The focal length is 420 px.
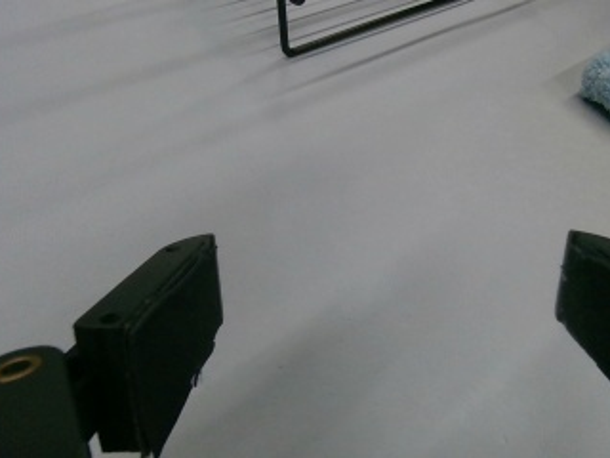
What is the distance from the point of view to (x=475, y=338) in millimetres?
139

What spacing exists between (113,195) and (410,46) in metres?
0.182

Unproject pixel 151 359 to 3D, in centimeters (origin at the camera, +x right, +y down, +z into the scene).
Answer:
(-2.5, 2.1, 7.0)

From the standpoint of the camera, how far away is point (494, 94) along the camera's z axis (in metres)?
0.216

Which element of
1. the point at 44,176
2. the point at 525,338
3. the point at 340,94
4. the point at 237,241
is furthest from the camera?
the point at 340,94

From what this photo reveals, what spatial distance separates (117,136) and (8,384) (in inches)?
6.24

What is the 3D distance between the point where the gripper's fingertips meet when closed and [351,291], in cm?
4.2

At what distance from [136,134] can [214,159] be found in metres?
0.041

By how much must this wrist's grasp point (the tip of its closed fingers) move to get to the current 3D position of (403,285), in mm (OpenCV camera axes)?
(16, 13, 40)

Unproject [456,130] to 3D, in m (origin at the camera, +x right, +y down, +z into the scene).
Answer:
(0.075, -0.049, 0.199)

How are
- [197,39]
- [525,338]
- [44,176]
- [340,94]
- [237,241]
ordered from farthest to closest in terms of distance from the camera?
[197,39] > [340,94] > [44,176] > [237,241] > [525,338]

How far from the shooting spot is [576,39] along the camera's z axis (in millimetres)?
247

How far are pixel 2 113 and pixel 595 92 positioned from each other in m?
0.295

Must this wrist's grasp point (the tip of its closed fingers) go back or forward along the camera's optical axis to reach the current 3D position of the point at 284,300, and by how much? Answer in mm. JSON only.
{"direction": "forward", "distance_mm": 38}

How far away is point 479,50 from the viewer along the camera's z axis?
239 millimetres

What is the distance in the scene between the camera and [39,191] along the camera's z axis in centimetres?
18.2

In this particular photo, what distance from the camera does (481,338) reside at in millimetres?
139

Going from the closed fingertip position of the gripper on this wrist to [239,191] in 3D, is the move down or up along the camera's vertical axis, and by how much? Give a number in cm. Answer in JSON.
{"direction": "up", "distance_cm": 2.3}

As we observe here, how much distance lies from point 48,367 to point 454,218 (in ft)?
0.482

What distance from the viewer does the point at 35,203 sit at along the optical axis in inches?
7.02

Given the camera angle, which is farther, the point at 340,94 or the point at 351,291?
the point at 340,94

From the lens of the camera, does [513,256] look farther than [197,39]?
No

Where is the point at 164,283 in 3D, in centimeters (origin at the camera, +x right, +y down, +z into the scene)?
(-2.5, 1.0, 7.6)

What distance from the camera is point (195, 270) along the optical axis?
0.085 meters

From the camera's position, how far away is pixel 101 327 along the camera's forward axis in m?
0.064

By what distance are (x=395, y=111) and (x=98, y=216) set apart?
144 mm
